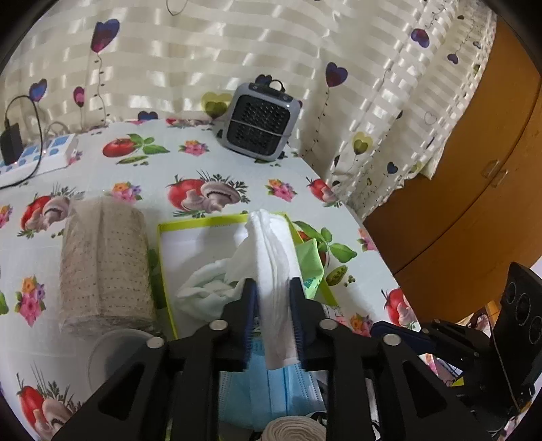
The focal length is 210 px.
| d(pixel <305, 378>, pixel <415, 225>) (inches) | 36.3 |
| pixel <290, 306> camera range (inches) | 4.0 |
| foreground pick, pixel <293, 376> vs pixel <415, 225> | pixel <293, 376> |
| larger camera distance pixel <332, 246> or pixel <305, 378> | pixel <332, 246> |
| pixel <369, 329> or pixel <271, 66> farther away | pixel <271, 66> |
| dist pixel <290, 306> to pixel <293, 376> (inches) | 2.5 |
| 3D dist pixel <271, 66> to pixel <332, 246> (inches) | 15.7 |
